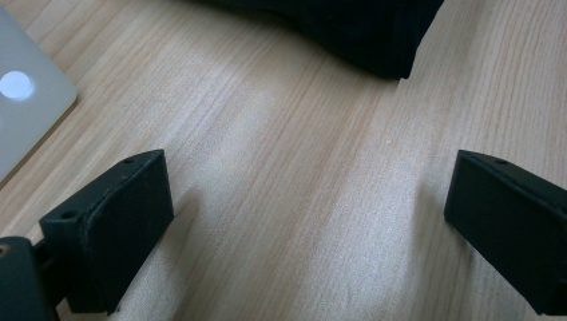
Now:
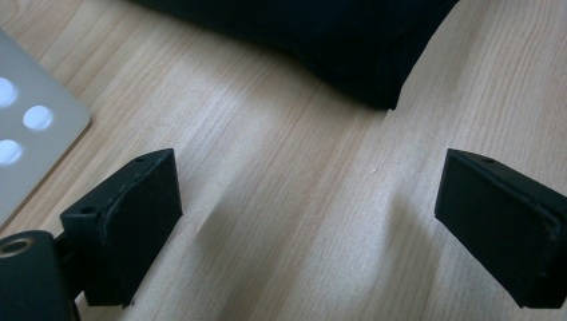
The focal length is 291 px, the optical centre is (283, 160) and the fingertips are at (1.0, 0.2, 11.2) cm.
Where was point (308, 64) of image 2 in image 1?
[315, 32]
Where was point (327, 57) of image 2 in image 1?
[338, 20]
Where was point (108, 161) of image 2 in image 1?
[98, 139]
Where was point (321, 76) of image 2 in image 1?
[329, 47]
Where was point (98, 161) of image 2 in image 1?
[86, 140]
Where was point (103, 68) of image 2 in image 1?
[91, 44]
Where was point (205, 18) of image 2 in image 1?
out of view
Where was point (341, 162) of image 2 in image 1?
[354, 134]
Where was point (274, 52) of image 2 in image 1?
[277, 26]
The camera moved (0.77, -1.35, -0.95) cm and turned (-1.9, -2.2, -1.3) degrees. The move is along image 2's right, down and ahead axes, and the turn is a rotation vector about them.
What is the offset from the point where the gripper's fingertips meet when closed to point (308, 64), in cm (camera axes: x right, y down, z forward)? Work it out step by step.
Match in image 1: (315, 32)
Lens distortion: small
With the camera's turn undone = (315, 32) rotated by (1.9, 2.2, 1.3) degrees = (330, 21)
Disparity in y = 21 - 64 = -43 px
Pixels from centre = 21 - 160 = -139 px
Depth = (focal length * move down - pixels from centre * move ahead) / disparity = (291 * (-1.35) - (-139) * (-0.95)) / (-43) = (-392.85 - 132.05) / (-43) = -524.9 / (-43) = 12.2 cm
Right of the camera = (x - centre x) * depth / focal length = (308 - 283) * 12.2 / 291 = 1.0 cm
Down from the camera = (y - centre y) * depth / focal length = (64 - 160) * 12.2 / 291 = -4.0 cm
From the fingertips = (right, down, depth) - fingertips = (1.0, -4.0, 12.2) - (1.0, 0.2, 11.2) = (0.0, -4.2, 1.0) cm
Would the fingertips close on that exact spot? no
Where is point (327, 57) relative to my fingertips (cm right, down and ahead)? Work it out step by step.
Match in image 1: (338, 20)
Lens distortion: small
With the camera's turn undone = (338, 20) rotated by (1.9, 2.2, 1.3) degrees = (354, 8)
Disparity in y = 8 - 57 = -49 px
Pixels from centre = 8 - 160 = -152 px
Depth = (focal length * move down - pixels from centre * move ahead) / disparity = (291 * (-1.35) - (-152) * (-0.95)) / (-49) = (-392.85 - 144.4) / (-49) = -537.25 / (-49) = 11.0 cm
Right of the camera = (x - centre x) * depth / focal length = (327 - 283) * 11.0 / 291 = 1.7 cm
Down from the camera = (y - centre y) * depth / focal length = (57 - 160) * 11.0 / 291 = -3.9 cm
From the fingertips = (right, down, depth) - fingertips = (1.7, -3.9, 11.0) - (1.0, 0.2, 11.2) = (0.7, -4.1, -0.2) cm
Would the fingertips close on that exact spot? no
